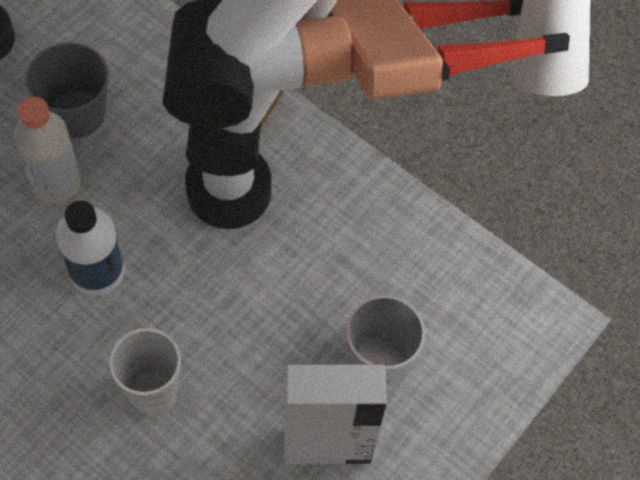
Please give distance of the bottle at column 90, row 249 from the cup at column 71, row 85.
Roughly 0.268 m
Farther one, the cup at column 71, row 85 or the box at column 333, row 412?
The cup
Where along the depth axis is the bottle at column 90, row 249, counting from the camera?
Roughly 1.219 m
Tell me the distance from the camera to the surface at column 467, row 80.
Roughly 2.513 m
